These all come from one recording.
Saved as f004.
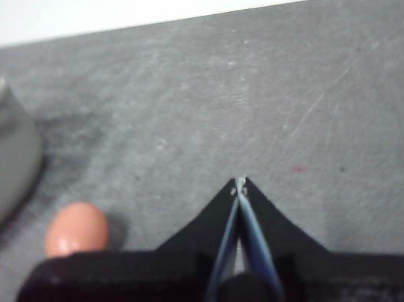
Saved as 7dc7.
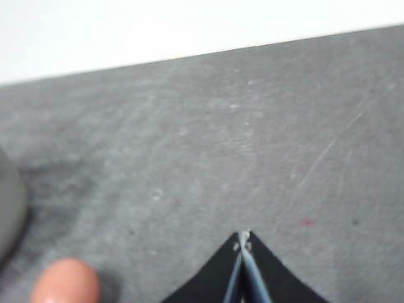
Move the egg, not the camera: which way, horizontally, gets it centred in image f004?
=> Right.
